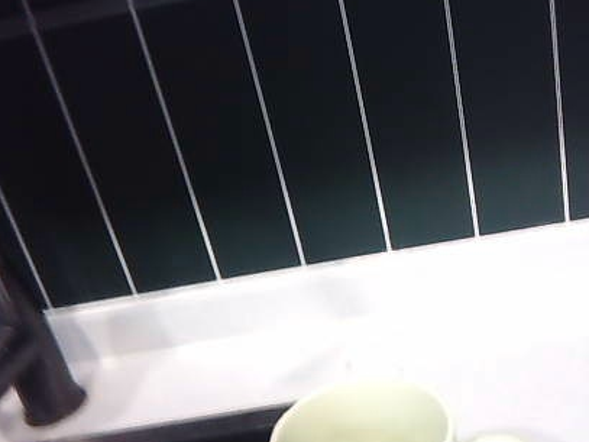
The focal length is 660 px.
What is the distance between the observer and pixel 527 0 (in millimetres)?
487

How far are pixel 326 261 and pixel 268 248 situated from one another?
0.052 meters

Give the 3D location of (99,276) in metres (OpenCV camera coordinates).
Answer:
(-0.174, 0.050, 0.613)

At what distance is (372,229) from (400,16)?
176mm

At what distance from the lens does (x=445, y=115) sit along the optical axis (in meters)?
0.524

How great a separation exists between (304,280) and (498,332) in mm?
172

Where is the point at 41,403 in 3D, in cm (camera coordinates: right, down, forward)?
(-20.2, 14.7, 55.1)

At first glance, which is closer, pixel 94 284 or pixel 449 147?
pixel 449 147

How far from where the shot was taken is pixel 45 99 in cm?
55.3

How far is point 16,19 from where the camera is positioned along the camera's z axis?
53.4 centimetres

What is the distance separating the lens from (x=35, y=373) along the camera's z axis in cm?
54.3

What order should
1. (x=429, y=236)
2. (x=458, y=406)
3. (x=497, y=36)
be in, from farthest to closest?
(x=429, y=236)
(x=497, y=36)
(x=458, y=406)

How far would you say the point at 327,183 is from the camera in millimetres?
556

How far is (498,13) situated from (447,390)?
0.932 feet

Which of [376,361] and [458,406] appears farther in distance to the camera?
[376,361]

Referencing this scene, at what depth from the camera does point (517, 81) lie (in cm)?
50.9

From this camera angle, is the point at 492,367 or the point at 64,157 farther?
the point at 64,157

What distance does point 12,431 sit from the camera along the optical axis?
55.3 centimetres

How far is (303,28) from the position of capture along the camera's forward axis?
511 millimetres

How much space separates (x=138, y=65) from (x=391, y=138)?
0.675 feet

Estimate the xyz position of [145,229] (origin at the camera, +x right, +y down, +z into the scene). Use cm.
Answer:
(-12.9, 0.8, 59.1)

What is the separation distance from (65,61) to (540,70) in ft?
1.210

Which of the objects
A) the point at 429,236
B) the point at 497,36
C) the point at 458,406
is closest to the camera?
the point at 458,406
